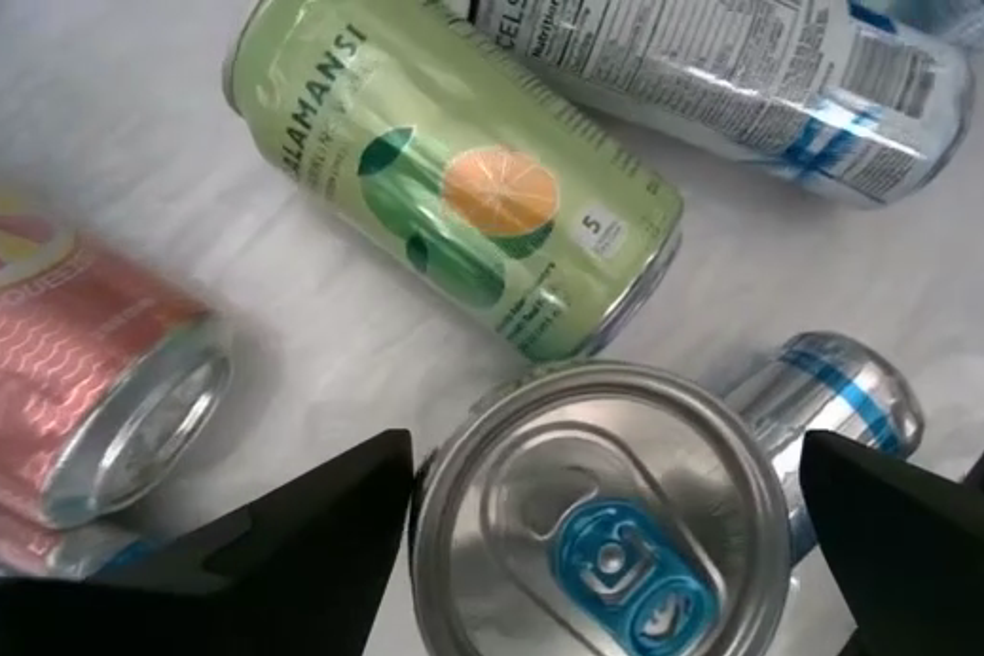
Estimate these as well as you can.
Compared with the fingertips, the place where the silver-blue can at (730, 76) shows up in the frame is higher.
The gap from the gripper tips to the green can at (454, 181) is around 8.2 cm.
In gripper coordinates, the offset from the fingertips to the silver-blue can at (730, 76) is 4.4 cm right, 6.9 cm up and 10.0 cm forward.
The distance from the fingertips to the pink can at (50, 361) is 12.2 cm.
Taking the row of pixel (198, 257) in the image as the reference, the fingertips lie below it.
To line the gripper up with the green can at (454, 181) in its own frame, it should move 3.3 cm left and 4.2 cm up.
